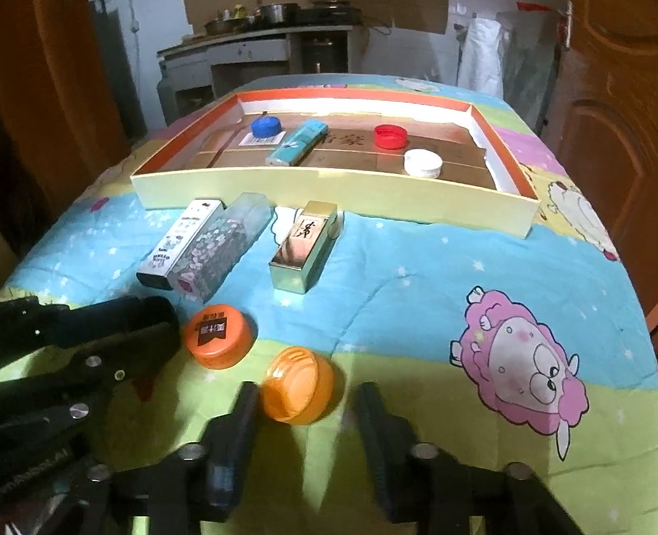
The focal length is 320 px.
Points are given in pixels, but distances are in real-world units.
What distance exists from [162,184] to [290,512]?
0.23 metres

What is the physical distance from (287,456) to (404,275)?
0.11 m

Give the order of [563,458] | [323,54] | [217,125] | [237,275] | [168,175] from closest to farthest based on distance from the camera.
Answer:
[563,458] → [237,275] → [168,175] → [217,125] → [323,54]

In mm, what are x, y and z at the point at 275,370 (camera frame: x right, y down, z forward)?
(-20, 39, 116)

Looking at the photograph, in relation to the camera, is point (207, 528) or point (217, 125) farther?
point (217, 125)

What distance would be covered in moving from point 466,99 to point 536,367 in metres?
0.52

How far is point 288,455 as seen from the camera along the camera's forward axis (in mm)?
105

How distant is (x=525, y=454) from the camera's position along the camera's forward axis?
0.10m

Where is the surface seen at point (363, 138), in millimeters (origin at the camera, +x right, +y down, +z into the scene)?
(33, -124, 286)

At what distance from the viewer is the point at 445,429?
0.11m

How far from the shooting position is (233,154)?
0.913ft

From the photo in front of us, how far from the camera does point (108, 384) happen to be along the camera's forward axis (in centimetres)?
9.4

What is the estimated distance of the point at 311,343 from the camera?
14.1 centimetres

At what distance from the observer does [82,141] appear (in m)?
0.27

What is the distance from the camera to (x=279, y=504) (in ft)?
0.30

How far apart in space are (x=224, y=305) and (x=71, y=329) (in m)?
0.08

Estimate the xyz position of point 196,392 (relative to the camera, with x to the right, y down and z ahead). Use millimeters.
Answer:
(-59, 54, 124)

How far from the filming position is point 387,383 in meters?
0.13

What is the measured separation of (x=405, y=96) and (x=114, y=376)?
1.278 ft

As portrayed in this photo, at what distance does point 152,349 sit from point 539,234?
0.25m

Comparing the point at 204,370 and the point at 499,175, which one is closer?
the point at 204,370

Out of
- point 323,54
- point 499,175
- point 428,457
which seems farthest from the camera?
point 323,54

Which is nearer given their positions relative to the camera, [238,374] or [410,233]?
[238,374]
